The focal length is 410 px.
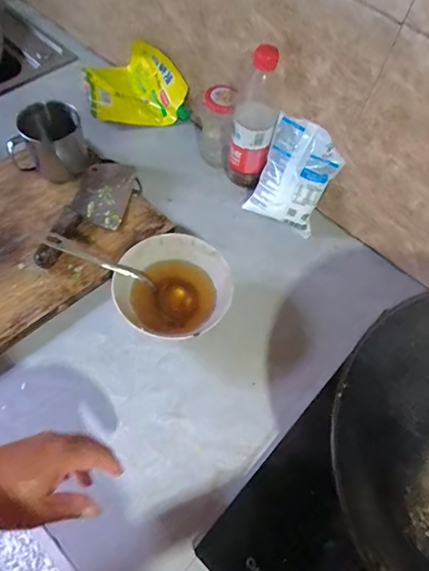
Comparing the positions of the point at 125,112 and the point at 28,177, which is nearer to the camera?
the point at 28,177

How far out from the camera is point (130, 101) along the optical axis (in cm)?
73.5

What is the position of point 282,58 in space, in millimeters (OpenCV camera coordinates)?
(91, -304, 546)

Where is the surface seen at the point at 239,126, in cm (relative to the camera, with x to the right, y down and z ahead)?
(3.7, -23.3, 59.7)

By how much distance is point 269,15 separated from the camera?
1.715 ft

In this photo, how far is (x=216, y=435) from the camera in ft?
1.638

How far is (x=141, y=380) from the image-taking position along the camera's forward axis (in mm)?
525

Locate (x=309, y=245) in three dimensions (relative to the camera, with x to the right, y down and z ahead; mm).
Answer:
(152, -64, 652)

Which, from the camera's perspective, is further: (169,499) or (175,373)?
(175,373)

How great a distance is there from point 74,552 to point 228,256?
16.72 inches

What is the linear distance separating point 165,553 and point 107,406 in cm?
17.3

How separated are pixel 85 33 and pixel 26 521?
82.8 centimetres

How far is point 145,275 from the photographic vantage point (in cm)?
53.5

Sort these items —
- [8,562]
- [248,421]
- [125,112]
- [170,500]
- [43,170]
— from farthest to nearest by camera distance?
[125,112]
[43,170]
[248,421]
[170,500]
[8,562]

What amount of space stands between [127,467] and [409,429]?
1.076ft

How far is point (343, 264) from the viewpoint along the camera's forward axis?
615 mm

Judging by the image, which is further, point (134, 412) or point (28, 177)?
point (28, 177)

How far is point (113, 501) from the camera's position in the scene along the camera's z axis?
18.02 inches

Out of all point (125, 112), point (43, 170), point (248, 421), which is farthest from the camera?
point (125, 112)

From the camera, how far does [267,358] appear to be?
55.2cm

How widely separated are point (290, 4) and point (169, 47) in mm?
253

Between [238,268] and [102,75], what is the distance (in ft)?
1.447

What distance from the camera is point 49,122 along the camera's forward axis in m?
0.600
